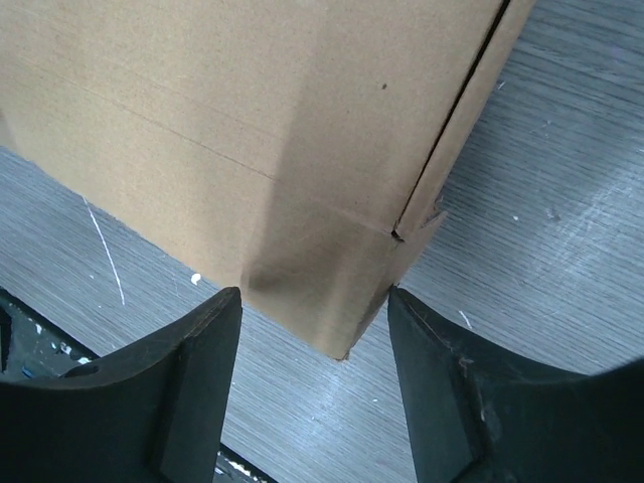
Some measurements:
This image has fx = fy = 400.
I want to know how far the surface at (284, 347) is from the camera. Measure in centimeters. 22.6cm.
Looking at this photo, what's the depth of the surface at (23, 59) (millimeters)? 152mm.
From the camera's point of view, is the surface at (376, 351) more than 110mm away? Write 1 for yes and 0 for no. 1
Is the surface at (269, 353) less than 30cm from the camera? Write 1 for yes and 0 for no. 1
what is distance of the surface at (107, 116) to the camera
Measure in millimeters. 145mm.
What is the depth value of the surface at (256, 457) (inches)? 10.5in.
